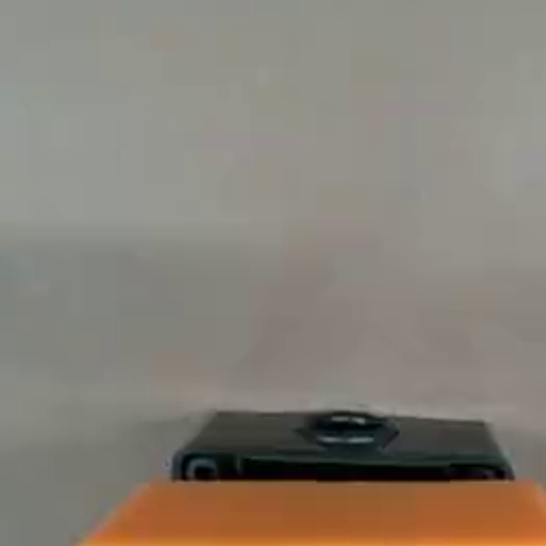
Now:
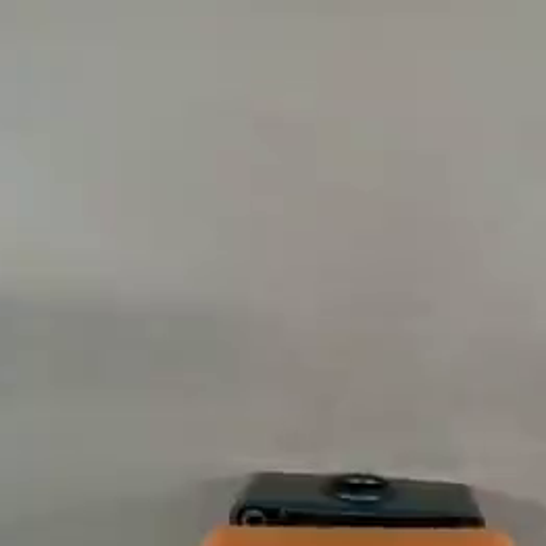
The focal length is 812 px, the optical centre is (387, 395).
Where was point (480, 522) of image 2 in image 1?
[505, 470]
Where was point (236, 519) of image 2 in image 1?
[180, 471]
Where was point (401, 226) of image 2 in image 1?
[392, 85]
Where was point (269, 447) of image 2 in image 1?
[230, 379]
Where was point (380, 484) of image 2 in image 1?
[373, 423]
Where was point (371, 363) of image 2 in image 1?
[358, 269]
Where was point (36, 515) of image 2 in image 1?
out of view
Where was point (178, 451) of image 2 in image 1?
[114, 387]
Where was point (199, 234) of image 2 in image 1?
[127, 102]
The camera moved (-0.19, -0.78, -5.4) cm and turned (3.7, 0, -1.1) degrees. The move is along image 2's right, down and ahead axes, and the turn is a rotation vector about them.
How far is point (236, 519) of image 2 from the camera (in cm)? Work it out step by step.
Same point in image 1: (180, 471)
Lens distortion: small
With the camera's turn undone = (180, 471) rotated by (-3.7, 0, 1.1) degrees = (176, 520)
Shift in x = 176 - 236 = -60 px
Pixels from centre = 176 - 387 = -211 px
Depth = (focal length · move right - pixels from centre · move ahead) / shift = (812 · (-0.19) - (-211) · (-5.4)) / (-60) = (-154.28 - 1139.4) / (-60) = -1293.68 / (-60) = 21.6 cm
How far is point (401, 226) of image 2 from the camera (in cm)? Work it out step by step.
Same point in image 1: (392, 85)
Lens distortion: small
With the camera's turn undone = (392, 85) rotated by (-3.7, 0, 1.1) degrees = (397, 144)
Shift in y = 144 - 226 = -82 px
Pixels from centre = 144 - 395 = -251 px
Depth = (focal length · move down - pixels from centre · move ahead) / shift = (812 · (-0.78) - (-251) · (-5.4)) / (-82) = (-633.36 - 1355.4) / (-82) = -1988.76 / (-82) = 24.3 cm
